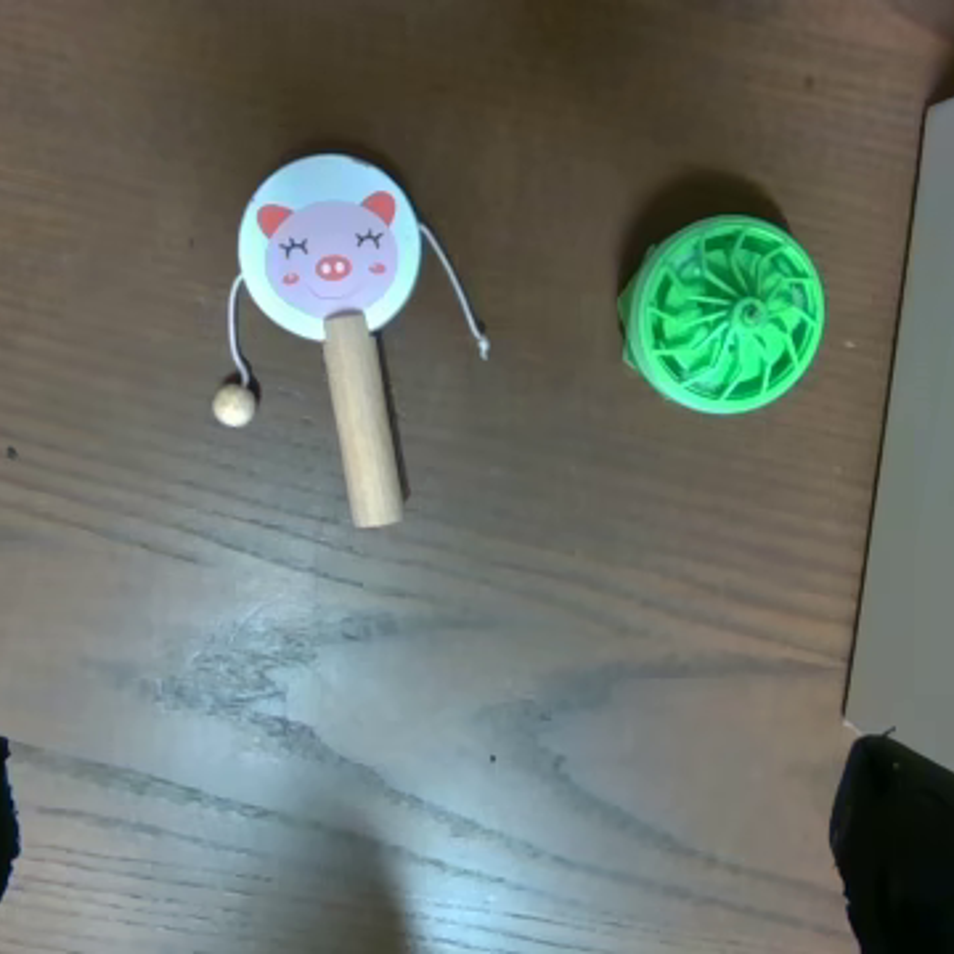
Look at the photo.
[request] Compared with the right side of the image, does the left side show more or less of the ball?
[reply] more
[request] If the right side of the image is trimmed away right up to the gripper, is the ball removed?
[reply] no
